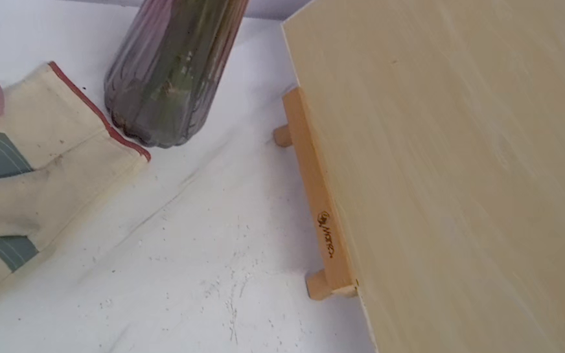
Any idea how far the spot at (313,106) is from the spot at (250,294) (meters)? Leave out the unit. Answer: 0.179
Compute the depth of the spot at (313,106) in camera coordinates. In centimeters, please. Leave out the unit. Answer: 44.6
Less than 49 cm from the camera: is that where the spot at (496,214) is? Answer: Yep.
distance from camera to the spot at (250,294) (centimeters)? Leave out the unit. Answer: 37.6
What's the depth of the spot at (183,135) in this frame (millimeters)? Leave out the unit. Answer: 395
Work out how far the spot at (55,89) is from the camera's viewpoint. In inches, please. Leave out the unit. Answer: 14.1
